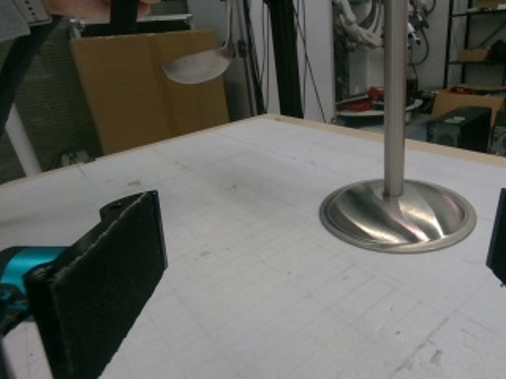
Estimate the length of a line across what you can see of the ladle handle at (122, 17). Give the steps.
Real span ≈ 2.3 cm
Opposite edges: (111, 17), (136, 17)
Apparent span = 136 - 111 = 25 px
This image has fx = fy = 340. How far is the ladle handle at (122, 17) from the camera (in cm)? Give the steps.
Distance from the camera = focal length * real span / apparent span = 340 * 2.3 / 25 = 31.3 cm
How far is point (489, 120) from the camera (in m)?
1.736
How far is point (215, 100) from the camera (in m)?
2.102
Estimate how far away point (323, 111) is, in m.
2.362
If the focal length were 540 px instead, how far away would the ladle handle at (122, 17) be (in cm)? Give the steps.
Distance from the camera = focal length * real span / apparent span = 540 * 2.3 / 25 = 49.7 cm
